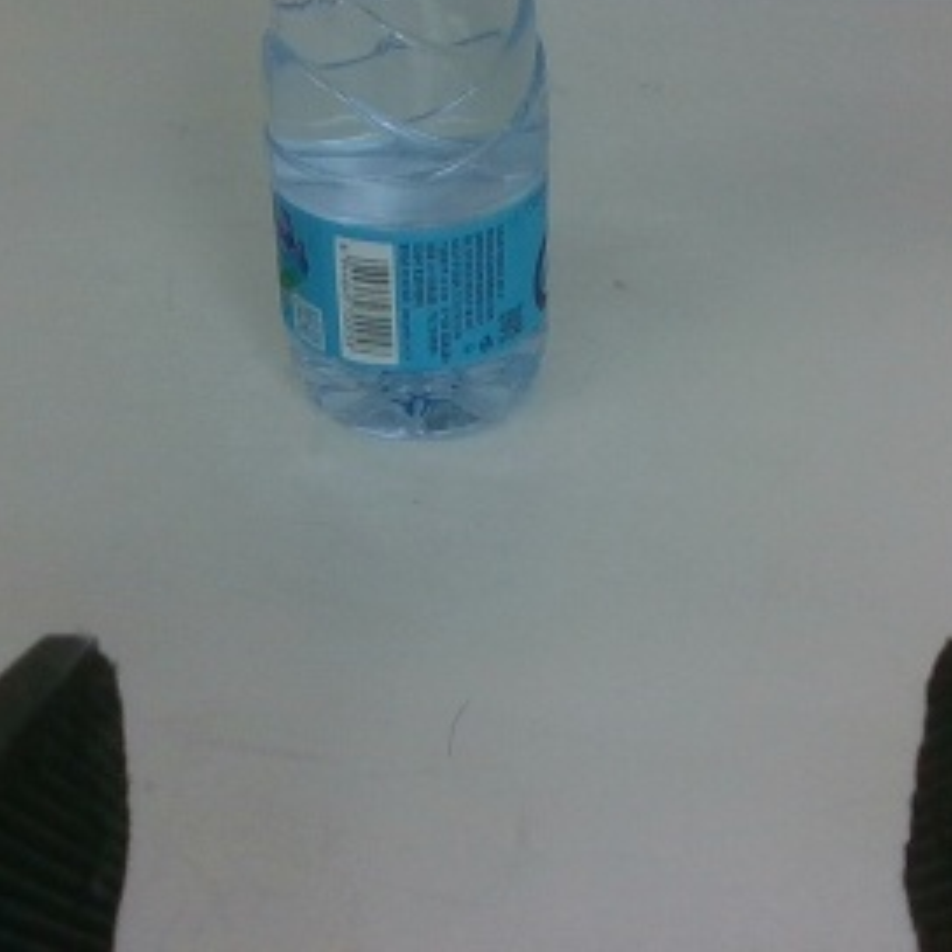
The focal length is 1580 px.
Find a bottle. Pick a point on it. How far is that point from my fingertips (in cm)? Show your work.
Where the fingertips would meet: pixel (527, 743), depth ≈ 11.9 cm
Bottle: pixel (397, 43), depth ≈ 33.2 cm
Ahead = object depth - fingertip depth = 33.2 - 11.9 = 21.3 cm
Right of the fingertips ≈ -1.5 cm
Down from the fingertips ≈ -9.0 cm
Distance = sqrt(ahead^2 + right^2 + down^2) = sqrt(21.3^2 + (-1.5)^2 + (-9.0)^2) = 23.2 cm
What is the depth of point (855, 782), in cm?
30.5
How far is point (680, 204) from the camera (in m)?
0.495
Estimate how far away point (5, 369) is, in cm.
42.5
